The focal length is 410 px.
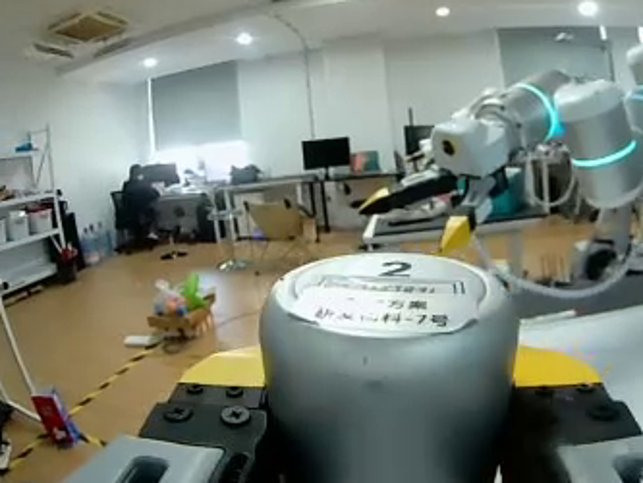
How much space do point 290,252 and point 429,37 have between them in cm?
307.1

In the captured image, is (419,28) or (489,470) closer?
(489,470)

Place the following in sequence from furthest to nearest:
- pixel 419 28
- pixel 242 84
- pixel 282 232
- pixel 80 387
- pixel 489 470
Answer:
pixel 242 84, pixel 419 28, pixel 282 232, pixel 80 387, pixel 489 470

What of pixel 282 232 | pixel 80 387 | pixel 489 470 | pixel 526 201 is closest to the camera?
pixel 489 470

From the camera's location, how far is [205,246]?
524.2 cm

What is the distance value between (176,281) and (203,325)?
1.352m

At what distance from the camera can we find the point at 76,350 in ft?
7.814

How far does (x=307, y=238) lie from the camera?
4429mm

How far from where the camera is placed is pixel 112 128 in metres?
4.915

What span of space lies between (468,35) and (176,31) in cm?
349.5

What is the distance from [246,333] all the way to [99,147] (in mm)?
3654

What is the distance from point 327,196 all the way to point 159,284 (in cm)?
303.1

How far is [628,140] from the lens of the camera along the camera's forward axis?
42.4cm

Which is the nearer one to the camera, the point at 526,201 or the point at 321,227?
the point at 526,201

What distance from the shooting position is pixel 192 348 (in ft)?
7.985

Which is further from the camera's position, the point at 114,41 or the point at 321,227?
the point at 321,227

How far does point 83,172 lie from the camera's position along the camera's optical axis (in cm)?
452.2

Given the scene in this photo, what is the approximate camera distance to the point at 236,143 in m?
5.166

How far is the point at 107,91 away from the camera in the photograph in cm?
474.2

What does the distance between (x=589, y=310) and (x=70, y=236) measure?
5.104 metres

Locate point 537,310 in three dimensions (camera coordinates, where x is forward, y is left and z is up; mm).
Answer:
(653, -377, -135)

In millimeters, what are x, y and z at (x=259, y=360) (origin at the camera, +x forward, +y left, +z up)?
(98, 16, -29)

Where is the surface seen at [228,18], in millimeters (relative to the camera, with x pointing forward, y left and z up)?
(3682, 1043, 2214)
